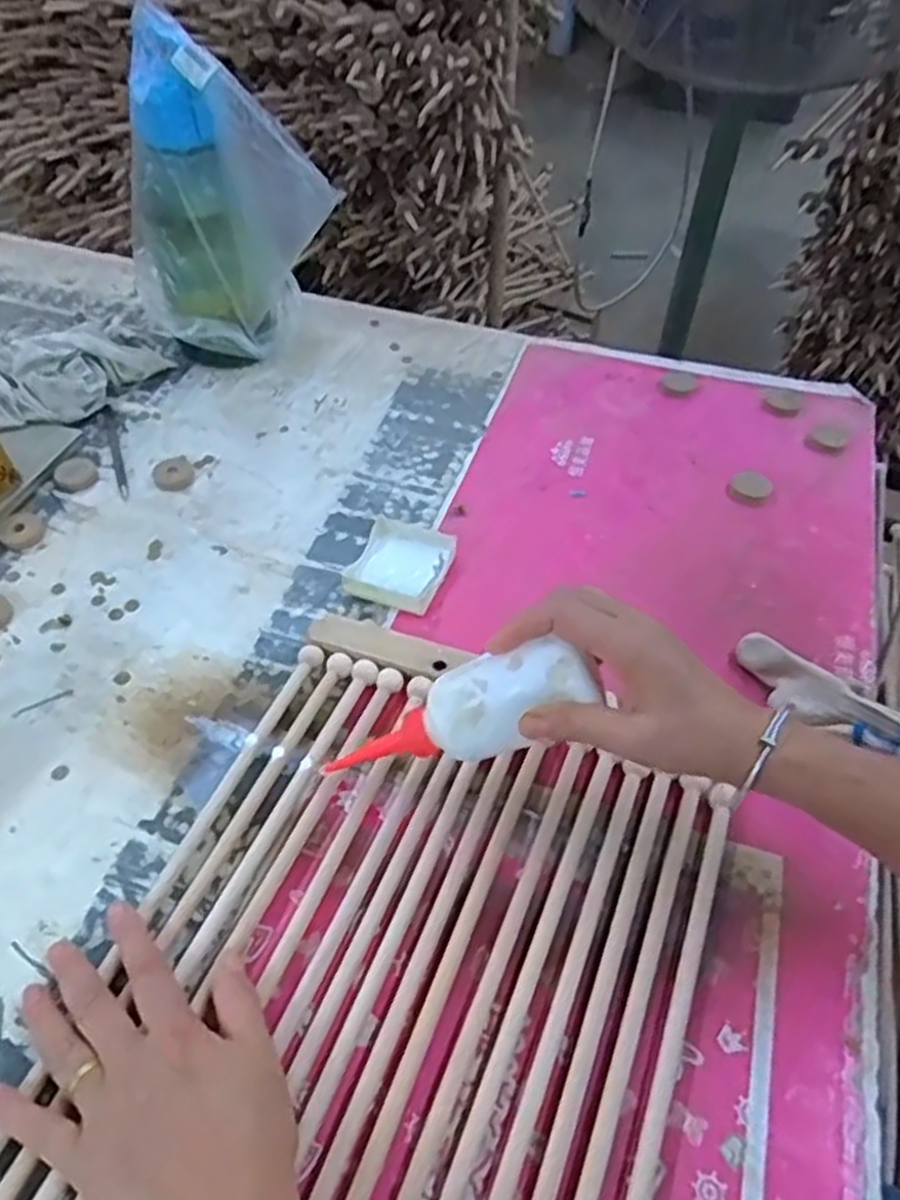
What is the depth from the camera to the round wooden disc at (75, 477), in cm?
72.8
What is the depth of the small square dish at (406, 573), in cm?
65.7
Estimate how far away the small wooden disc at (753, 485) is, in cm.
71.4
